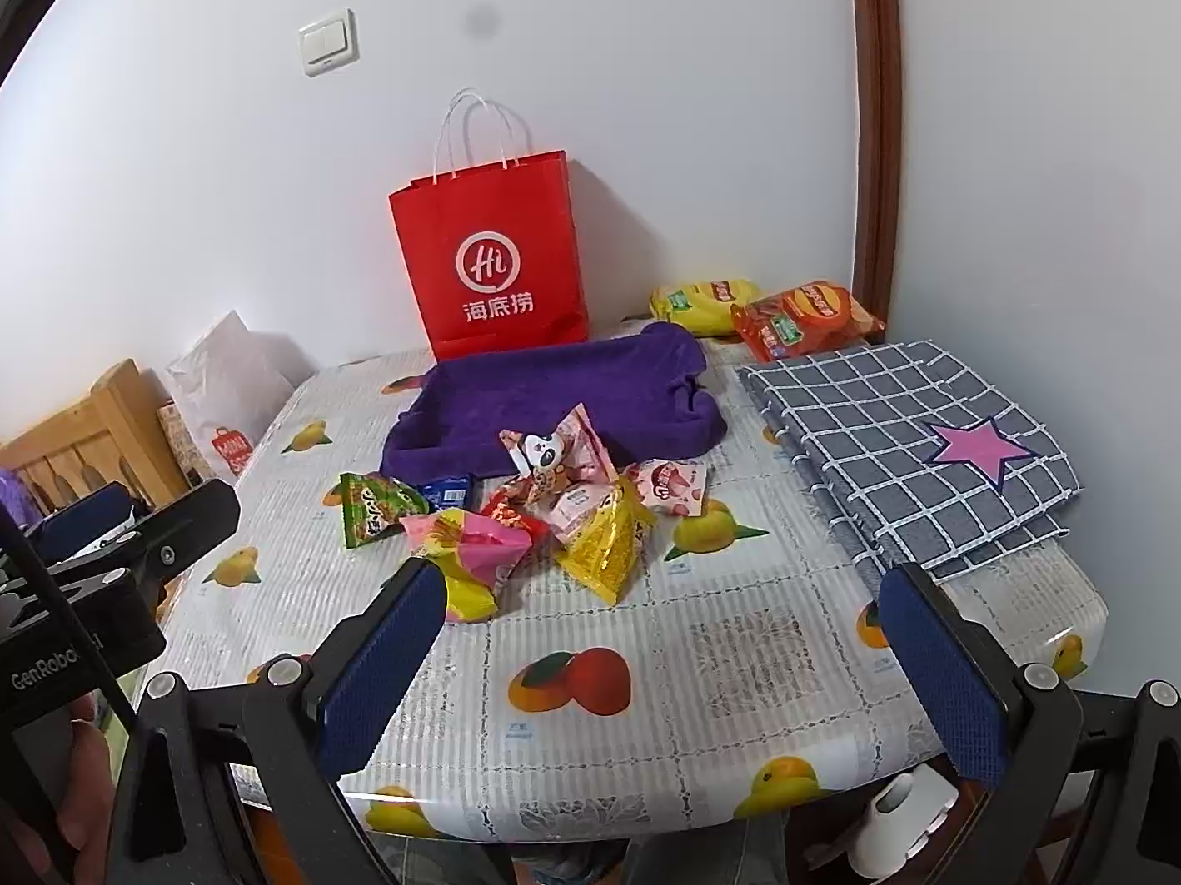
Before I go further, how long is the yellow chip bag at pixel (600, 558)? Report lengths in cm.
Approx. 7.6 centimetres.

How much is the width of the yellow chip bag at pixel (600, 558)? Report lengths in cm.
Approx. 4.7 centimetres.

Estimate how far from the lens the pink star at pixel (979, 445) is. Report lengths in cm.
Approx. 42.5 centimetres.

